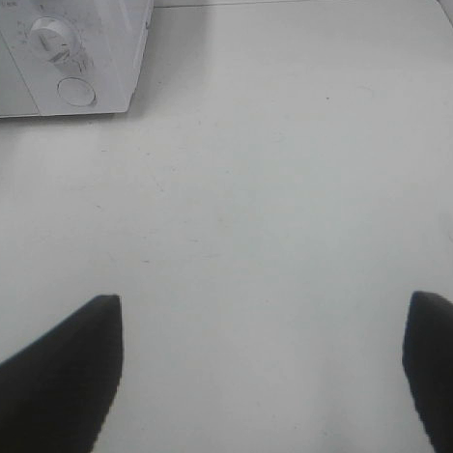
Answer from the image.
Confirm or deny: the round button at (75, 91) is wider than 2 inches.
No.
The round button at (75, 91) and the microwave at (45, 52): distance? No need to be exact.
2 inches.
